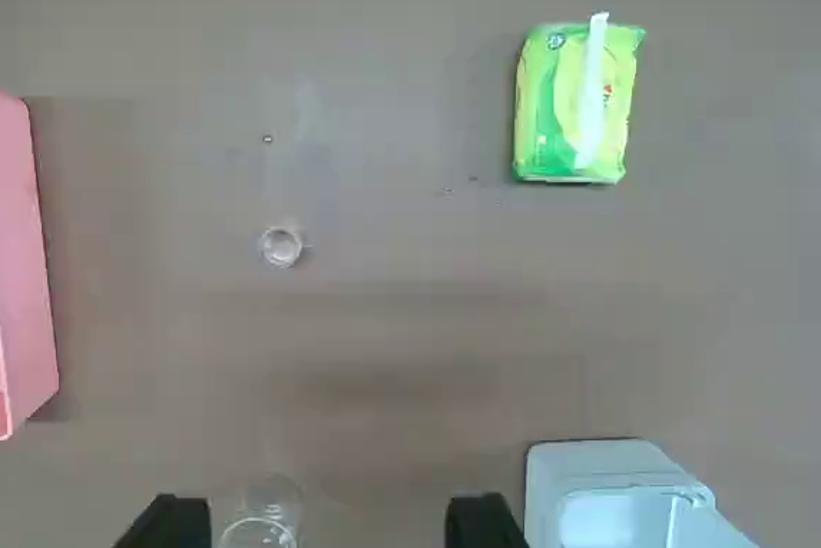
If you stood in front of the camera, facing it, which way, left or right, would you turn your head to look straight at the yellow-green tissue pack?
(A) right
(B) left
B

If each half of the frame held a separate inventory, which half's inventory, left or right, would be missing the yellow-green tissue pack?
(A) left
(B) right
A

